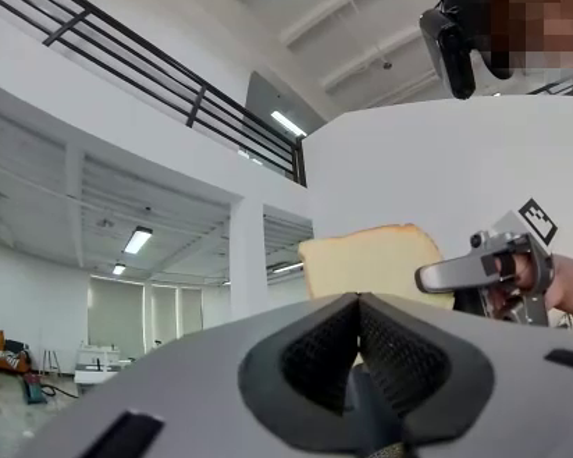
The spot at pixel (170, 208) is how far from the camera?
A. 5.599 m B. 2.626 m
B
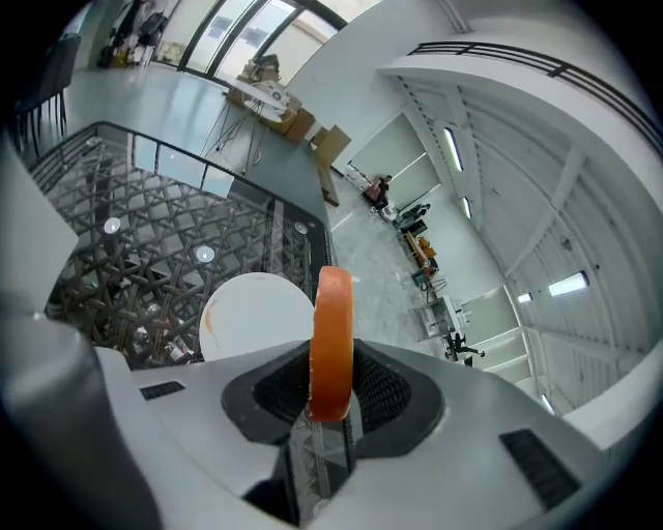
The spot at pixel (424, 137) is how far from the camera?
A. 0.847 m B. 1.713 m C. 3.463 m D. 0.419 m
C
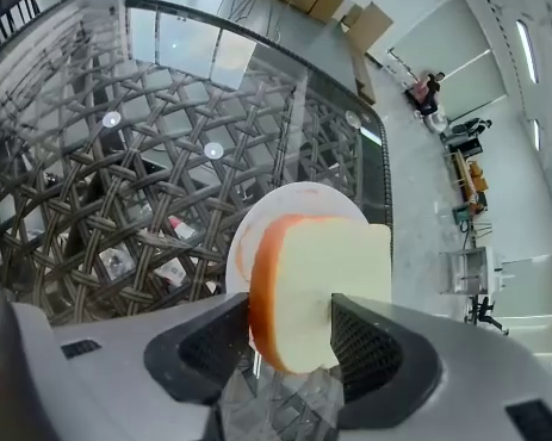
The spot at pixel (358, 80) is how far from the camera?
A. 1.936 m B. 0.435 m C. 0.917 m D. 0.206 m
A
